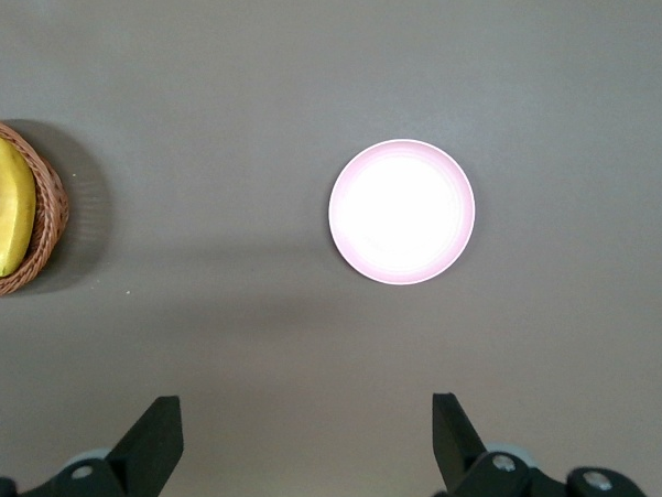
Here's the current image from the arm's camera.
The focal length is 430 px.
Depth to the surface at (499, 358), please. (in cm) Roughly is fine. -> Around 62 cm
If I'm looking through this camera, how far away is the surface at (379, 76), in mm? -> Around 569 mm
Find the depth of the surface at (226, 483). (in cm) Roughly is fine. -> Around 67 cm
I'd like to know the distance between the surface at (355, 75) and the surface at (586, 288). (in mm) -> Around 439 mm
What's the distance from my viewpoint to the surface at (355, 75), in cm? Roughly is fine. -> Around 57 cm
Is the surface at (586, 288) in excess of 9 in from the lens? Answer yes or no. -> Yes
